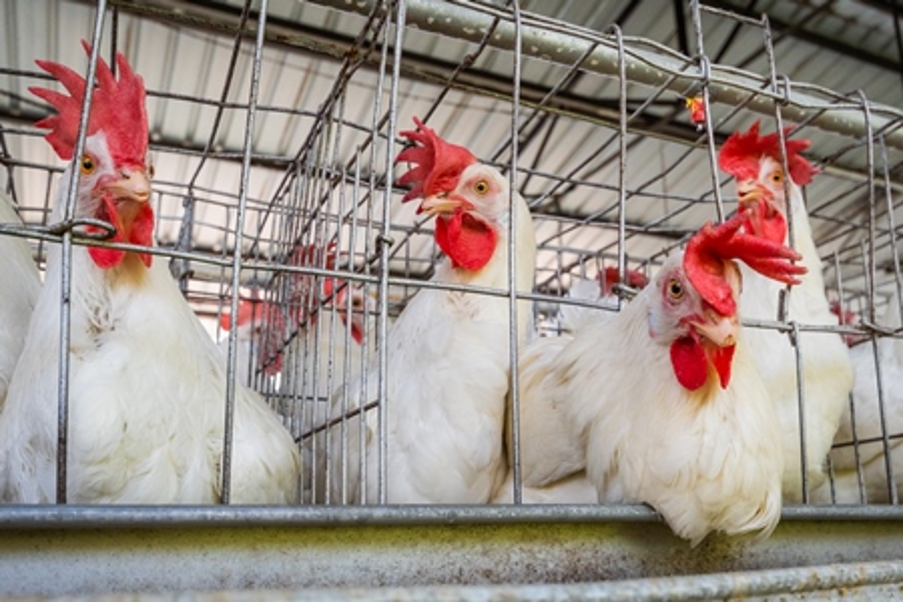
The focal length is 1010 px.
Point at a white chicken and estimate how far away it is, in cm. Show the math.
Pixel: (444, 346)
Endpoints: (408, 502), (484, 165)
Apparent span = sqrt((484 - 408)^2 + (502 - 165)^2) = 345 px
Physical span: about 23.0 cm
Distance = focal length * physical span / apparent span = 1010 * 23.0 / 345 = 67.3 cm
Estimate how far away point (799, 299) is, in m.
0.757
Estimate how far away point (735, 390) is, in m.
0.546
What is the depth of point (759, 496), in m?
0.510
